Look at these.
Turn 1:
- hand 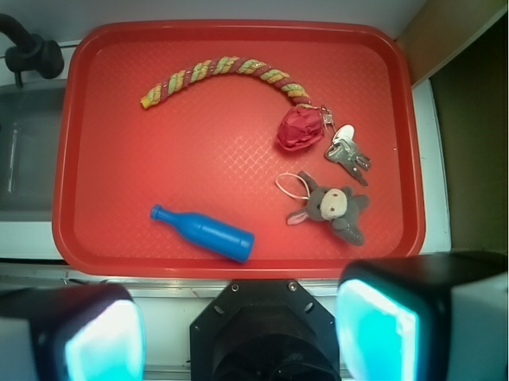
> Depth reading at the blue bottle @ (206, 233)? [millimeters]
263 mm.
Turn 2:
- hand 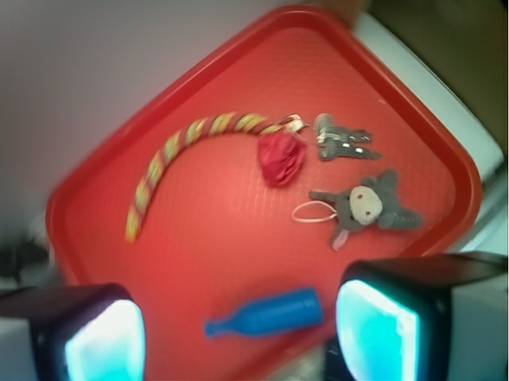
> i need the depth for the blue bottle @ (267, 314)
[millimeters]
231 mm.
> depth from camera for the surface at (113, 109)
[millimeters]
276 mm.
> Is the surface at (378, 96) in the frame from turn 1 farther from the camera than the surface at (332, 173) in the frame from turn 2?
Yep.
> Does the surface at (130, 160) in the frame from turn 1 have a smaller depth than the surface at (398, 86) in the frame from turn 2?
Nope.
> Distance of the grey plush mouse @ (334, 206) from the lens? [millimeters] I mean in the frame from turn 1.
258 mm.
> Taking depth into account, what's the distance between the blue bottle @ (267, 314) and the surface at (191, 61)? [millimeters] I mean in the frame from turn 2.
270 mm.
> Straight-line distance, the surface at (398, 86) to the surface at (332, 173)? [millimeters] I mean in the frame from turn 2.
109 mm.
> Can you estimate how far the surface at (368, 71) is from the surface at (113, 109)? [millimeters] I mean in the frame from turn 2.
272 mm.
